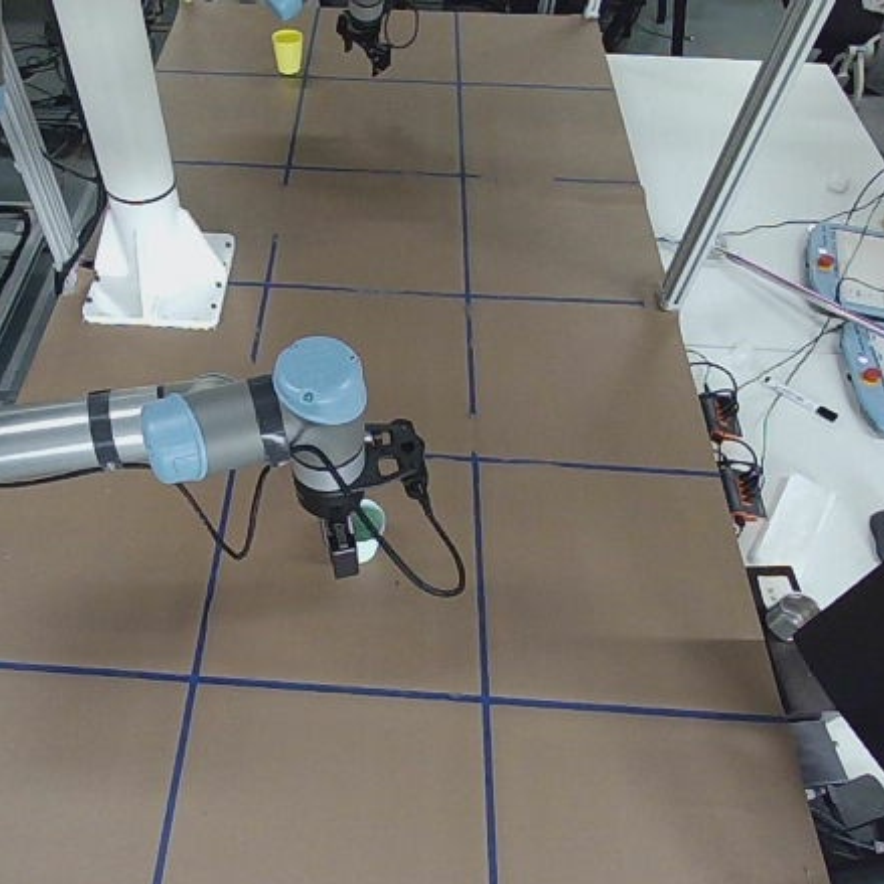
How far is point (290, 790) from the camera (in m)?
0.939
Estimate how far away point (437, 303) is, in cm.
145.1
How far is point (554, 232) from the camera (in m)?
1.577
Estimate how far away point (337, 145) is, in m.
1.767
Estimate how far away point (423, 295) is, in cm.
146.3
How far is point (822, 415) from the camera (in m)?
1.427
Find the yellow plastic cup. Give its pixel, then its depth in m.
(286, 41), 1.900 m
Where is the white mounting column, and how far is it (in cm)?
(150, 262), 135.9 cm
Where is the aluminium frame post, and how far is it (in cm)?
(750, 150), 115.2 cm
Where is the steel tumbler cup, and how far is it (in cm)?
(788, 615), 108.4 cm
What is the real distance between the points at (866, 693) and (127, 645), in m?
0.948
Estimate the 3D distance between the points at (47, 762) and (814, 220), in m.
1.952
